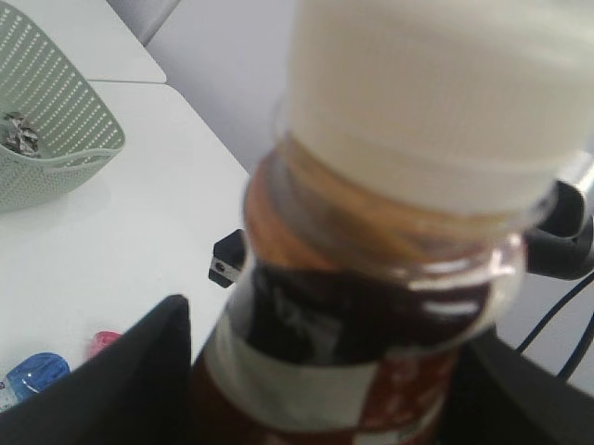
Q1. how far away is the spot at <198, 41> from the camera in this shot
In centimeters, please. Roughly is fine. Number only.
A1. 82

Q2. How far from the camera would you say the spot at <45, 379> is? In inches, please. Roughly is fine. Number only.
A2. 13

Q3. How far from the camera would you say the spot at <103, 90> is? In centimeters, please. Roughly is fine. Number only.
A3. 66

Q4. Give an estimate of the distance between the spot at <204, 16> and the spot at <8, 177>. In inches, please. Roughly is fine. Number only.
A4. 21

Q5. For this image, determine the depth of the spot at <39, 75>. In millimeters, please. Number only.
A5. 487

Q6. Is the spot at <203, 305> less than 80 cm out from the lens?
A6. Yes

